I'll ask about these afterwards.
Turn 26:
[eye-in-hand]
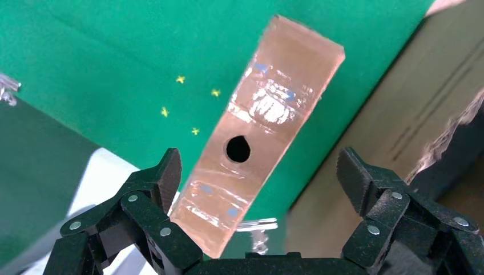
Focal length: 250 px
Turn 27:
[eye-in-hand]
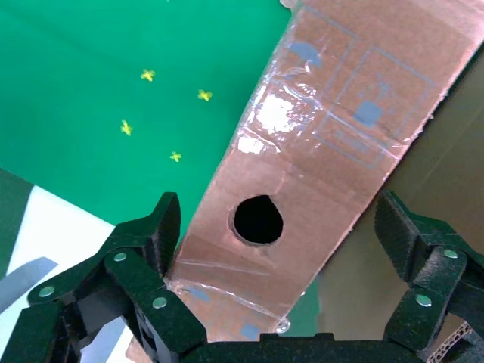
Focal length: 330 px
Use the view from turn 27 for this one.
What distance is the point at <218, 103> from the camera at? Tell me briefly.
That's 34.3 cm.

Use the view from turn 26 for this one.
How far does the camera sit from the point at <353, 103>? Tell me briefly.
38.2 cm.

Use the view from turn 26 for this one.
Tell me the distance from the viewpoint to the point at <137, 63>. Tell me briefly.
40.9 cm from the camera.

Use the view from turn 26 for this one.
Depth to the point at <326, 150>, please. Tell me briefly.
Somewhere near 41.1 cm.

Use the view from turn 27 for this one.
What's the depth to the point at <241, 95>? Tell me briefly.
33.5 cm or so.

